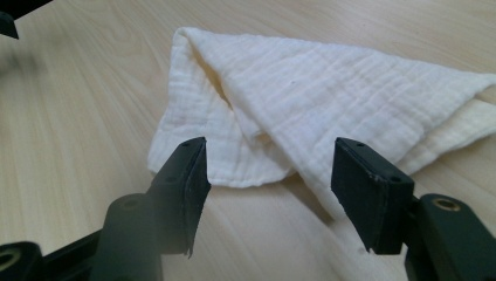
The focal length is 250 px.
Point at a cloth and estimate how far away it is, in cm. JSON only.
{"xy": [304, 100], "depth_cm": 15.1}
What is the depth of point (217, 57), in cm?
17.3
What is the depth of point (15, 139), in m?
0.238
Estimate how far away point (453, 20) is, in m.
0.207
